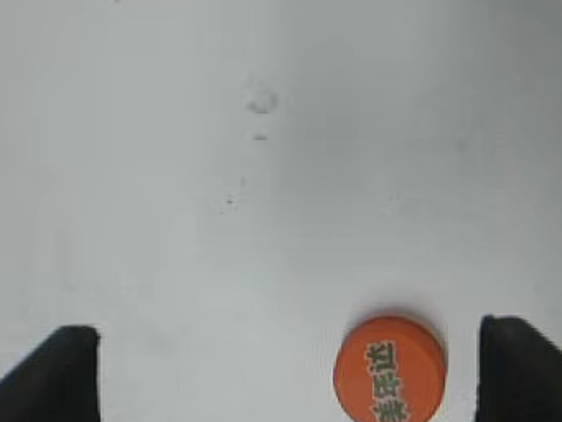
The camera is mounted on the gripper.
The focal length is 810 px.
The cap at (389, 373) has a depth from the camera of 20.3 cm.
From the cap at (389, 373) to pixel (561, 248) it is 5.3 cm.
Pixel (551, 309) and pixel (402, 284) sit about 3.8 cm from each other.
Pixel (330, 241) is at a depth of 21.5 cm.
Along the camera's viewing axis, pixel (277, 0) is 21.0 cm out.
